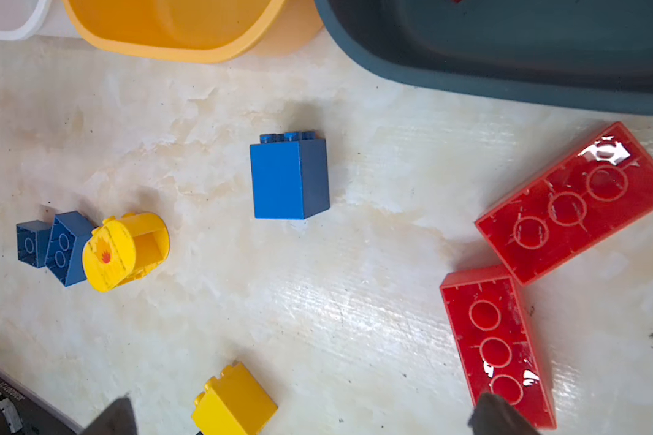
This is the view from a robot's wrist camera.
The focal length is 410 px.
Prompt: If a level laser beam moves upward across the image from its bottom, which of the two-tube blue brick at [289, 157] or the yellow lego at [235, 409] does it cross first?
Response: The yellow lego

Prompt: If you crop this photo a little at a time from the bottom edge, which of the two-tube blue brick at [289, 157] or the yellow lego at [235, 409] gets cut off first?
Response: The yellow lego

